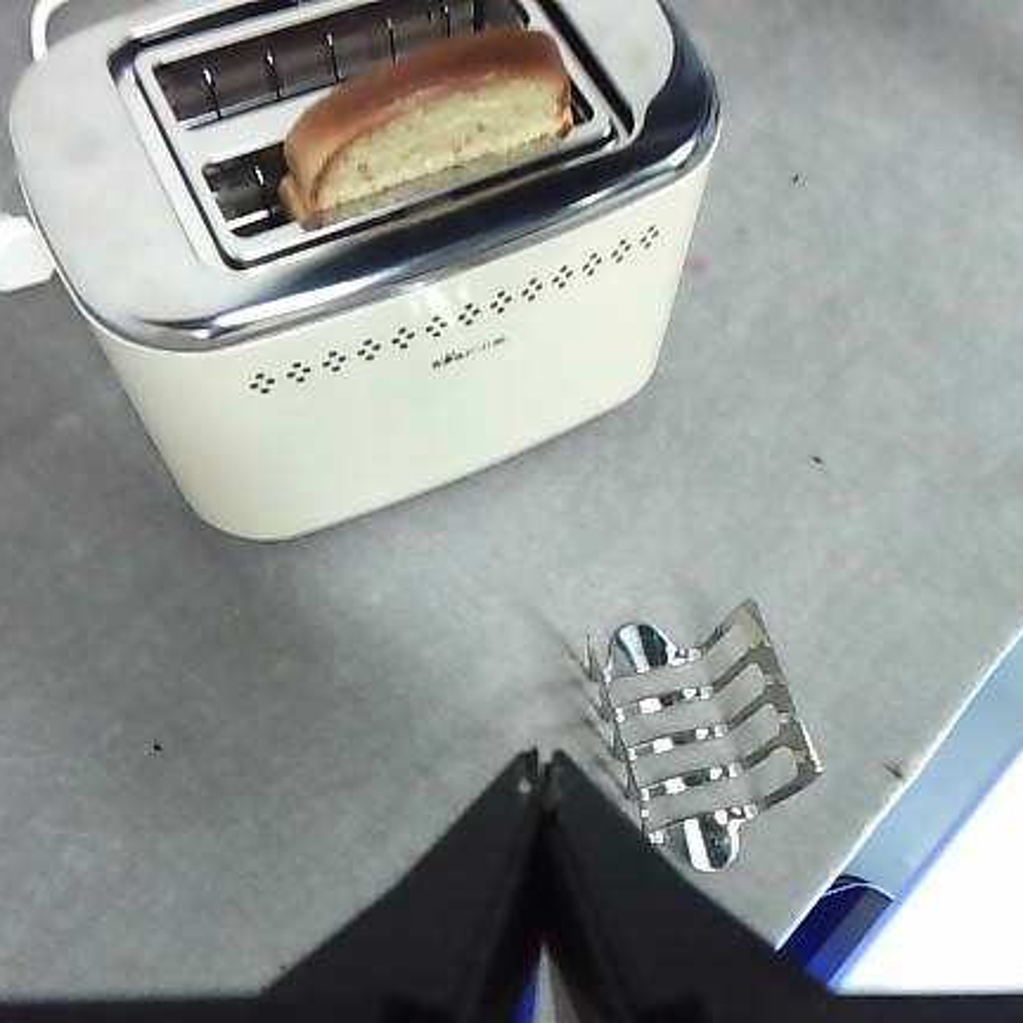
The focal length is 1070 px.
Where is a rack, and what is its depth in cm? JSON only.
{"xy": [702, 737], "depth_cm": 49.1}
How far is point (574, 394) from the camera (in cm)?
50.5
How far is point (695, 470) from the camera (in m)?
0.55
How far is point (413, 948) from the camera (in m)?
0.09
